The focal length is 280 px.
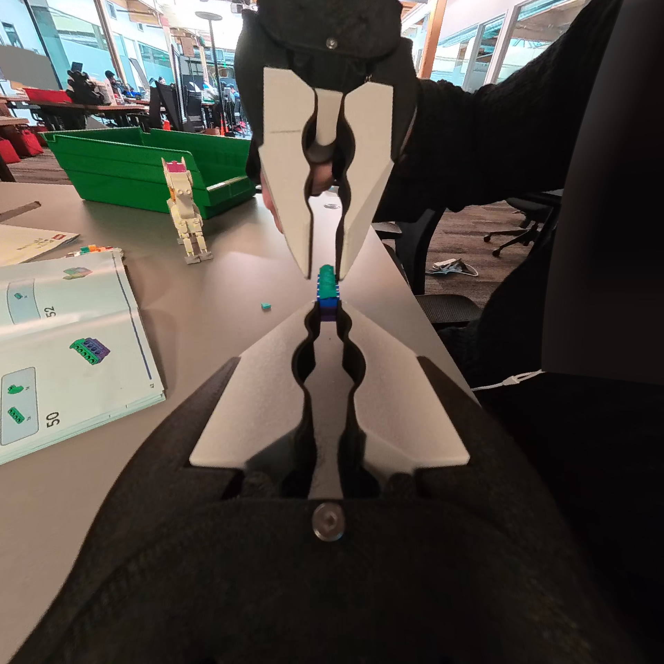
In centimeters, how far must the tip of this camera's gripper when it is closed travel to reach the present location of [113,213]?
53.4

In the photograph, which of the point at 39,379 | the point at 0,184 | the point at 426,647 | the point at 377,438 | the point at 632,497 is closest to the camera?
the point at 426,647

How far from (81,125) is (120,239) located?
15.653ft

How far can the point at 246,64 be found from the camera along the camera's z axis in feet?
0.437

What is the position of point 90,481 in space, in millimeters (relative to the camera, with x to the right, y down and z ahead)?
(-134, 83, 154)

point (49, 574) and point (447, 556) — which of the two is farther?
point (49, 574)

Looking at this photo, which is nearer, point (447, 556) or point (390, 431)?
point (447, 556)

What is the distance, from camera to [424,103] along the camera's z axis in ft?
0.855

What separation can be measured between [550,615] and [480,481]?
2.2 centimetres

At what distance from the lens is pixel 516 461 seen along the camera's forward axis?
6.4 centimetres

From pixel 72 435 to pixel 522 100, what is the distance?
1.460 feet

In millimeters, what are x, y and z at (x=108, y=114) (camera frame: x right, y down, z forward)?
(-2769, -2687, 3450)

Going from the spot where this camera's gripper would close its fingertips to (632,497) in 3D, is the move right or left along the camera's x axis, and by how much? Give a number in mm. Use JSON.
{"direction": "right", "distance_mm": 158}

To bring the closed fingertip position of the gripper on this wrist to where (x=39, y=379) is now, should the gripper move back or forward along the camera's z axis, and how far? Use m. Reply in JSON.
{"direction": "forward", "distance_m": 0.039}

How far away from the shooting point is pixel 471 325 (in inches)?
12.56

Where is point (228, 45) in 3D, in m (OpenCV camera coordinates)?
(-1.850, -5.095, 4.960)

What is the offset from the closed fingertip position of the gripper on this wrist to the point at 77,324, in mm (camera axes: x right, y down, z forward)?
(-215, 9, 83)

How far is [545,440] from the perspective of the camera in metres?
0.189

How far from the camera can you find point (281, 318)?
11.12 inches

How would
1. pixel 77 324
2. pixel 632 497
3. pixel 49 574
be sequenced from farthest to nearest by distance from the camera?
pixel 77 324
pixel 632 497
pixel 49 574

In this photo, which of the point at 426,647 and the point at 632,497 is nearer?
the point at 426,647

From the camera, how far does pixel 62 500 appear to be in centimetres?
14.6

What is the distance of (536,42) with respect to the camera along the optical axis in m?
4.208

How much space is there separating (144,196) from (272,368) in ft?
1.809

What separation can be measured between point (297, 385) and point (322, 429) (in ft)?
0.382

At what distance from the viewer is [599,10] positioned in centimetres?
20.7

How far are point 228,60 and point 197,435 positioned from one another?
7.110m
